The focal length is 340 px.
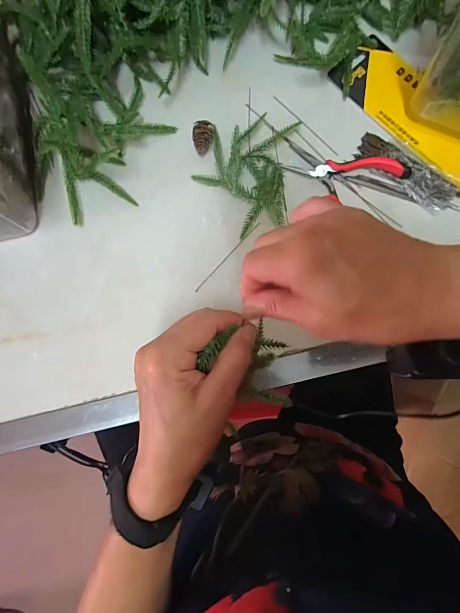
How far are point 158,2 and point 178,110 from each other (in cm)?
9.3

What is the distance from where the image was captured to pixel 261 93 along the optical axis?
38.2 centimetres

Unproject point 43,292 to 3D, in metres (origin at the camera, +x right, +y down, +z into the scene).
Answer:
(-0.199, -0.015, 0.353)

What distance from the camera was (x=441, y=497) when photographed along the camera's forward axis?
0.701 metres

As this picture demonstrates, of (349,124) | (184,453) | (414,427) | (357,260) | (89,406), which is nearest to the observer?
(357,260)

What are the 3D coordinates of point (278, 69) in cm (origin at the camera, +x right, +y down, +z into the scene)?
(5.6, -27.3, 38.5)

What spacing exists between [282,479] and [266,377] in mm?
98

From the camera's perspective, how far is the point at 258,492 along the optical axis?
32.3cm

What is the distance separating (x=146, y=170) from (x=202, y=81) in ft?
0.412

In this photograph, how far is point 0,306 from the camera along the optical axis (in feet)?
1.155

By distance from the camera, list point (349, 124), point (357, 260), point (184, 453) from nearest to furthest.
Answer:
point (357, 260), point (184, 453), point (349, 124)

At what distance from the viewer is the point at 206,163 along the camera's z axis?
14.50 inches

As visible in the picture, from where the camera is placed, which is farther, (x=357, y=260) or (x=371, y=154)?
(x=371, y=154)

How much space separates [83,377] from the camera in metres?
0.340

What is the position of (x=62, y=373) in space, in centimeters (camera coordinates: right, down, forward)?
(-17.2, 6.8, 34.1)

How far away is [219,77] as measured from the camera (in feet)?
1.260

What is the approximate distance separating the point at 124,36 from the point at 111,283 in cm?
25.4

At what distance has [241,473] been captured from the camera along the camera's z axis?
1.218ft

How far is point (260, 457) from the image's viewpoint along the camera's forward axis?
1.261 ft

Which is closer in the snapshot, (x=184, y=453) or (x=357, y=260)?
(x=357, y=260)

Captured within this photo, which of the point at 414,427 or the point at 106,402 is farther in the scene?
the point at 414,427

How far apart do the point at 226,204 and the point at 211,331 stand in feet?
0.604

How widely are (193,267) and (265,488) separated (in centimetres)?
22.9
